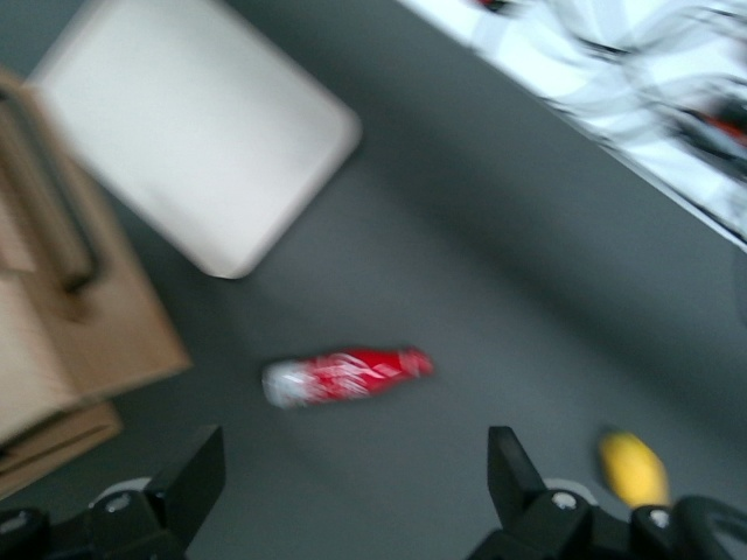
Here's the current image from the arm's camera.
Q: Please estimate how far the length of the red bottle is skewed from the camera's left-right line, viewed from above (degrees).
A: 11°
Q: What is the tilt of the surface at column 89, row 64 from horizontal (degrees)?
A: 0°
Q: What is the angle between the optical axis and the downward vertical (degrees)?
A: 5°
